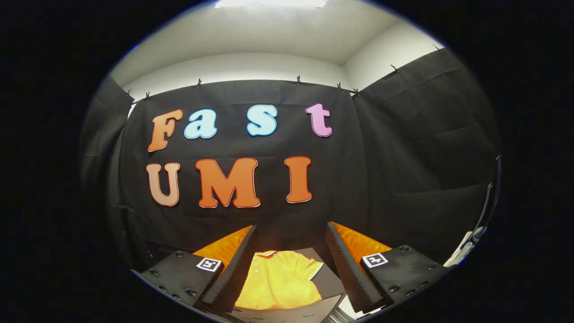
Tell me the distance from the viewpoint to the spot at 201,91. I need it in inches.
The camera sees the spot at 201,91 at a depth of 32.4 in.
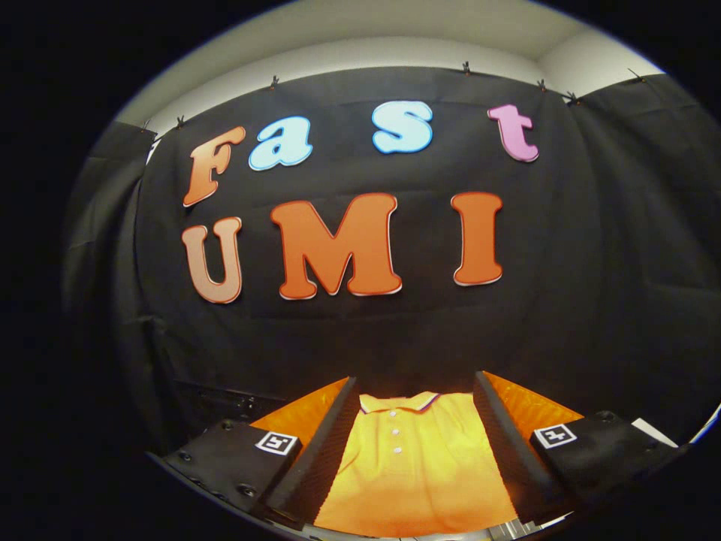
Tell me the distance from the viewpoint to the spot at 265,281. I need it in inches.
The camera sees the spot at 265,281 at a depth of 29.7 in.
